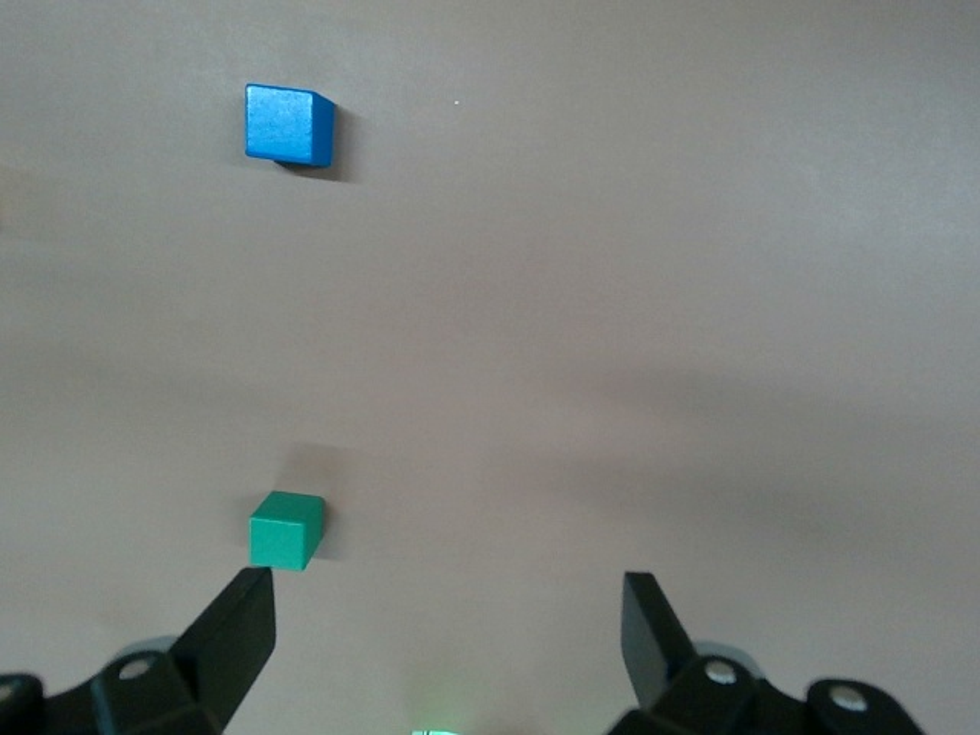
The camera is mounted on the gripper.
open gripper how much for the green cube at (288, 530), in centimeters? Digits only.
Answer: 6.6
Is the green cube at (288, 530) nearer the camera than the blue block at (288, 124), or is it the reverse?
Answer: blue block
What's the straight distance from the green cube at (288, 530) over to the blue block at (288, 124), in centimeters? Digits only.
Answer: 32.6
